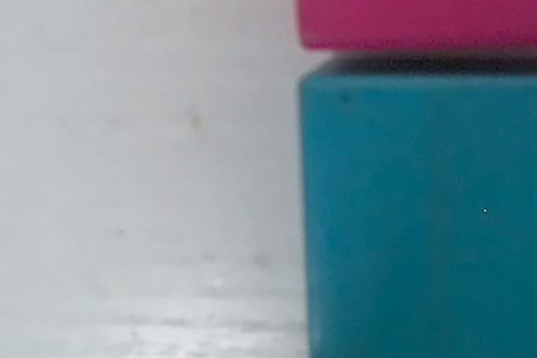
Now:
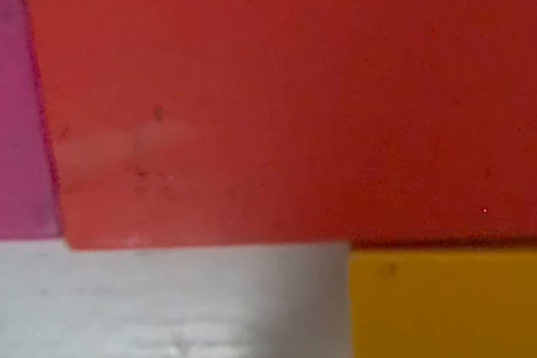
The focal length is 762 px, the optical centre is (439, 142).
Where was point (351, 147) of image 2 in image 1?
out of view
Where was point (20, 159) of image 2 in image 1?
out of view
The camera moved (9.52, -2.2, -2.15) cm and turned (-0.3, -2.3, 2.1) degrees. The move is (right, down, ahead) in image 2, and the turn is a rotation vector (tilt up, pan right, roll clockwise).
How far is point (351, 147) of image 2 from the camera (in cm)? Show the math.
Match in image 1: out of view, so can't triangulate
Depth ≈ 8.7 cm
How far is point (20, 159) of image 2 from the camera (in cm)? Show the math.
Match in image 1: out of view, so can't triangulate
Depth ≈ 8.9 cm
